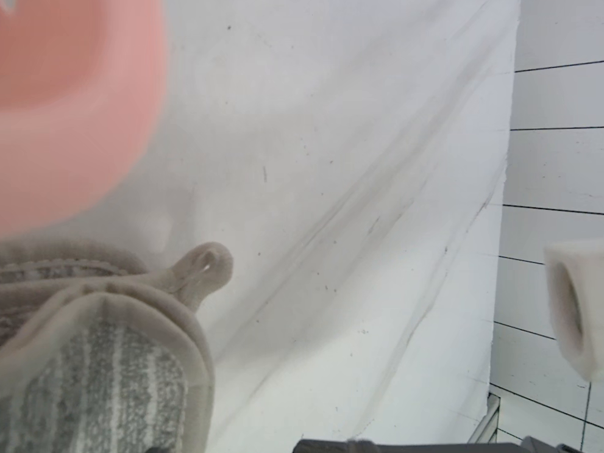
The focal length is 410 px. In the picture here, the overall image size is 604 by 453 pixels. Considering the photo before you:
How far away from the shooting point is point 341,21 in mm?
200

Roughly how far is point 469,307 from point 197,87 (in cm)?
37.2

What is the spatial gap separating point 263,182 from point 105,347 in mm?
87

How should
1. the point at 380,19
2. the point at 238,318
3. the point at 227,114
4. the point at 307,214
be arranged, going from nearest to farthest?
the point at 227,114
the point at 238,318
the point at 307,214
the point at 380,19

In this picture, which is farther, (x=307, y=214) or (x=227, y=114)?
(x=307, y=214)

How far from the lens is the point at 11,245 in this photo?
0.10 m

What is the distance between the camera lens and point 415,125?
279 millimetres

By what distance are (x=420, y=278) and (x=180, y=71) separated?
24.1 centimetres

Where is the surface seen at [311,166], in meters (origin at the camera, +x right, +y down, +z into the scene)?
(0.003, -0.026, 0.196)

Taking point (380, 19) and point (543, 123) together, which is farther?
point (543, 123)

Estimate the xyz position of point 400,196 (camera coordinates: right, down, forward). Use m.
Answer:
(0.060, -0.018, 0.275)

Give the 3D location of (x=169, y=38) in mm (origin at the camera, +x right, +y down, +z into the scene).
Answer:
(-43, -57, 127)

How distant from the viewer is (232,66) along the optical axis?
150 millimetres

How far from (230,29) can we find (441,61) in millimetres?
195

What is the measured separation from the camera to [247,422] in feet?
0.61

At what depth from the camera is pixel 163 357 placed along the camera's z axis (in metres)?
0.13

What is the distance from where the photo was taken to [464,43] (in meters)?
0.33

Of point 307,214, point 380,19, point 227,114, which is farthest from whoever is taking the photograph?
point 380,19

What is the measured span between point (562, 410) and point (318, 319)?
17.53 inches

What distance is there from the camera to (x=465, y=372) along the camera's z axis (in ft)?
1.48

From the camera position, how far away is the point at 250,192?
16.6 centimetres

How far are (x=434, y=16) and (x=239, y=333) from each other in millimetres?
228

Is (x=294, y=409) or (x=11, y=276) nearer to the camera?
(x=11, y=276)
